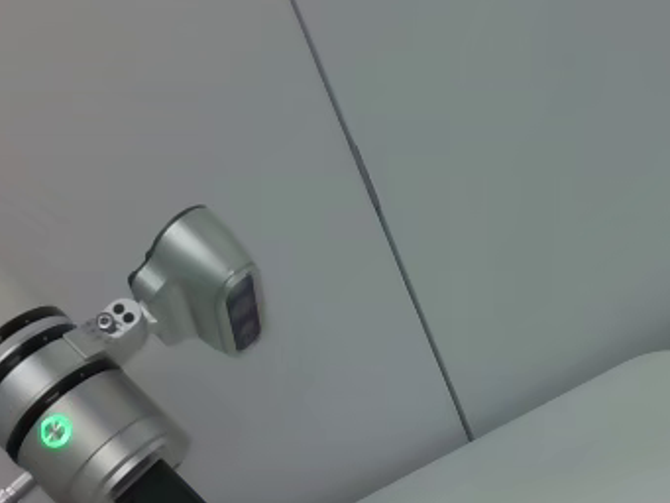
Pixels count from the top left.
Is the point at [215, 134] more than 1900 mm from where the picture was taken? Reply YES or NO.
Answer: NO.
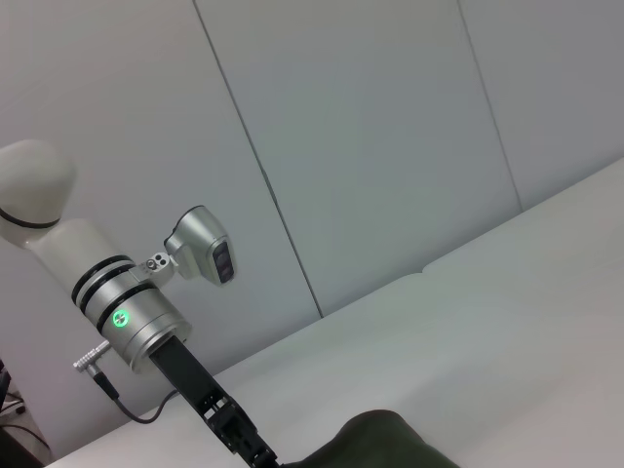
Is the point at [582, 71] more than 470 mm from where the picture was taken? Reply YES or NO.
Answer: YES.
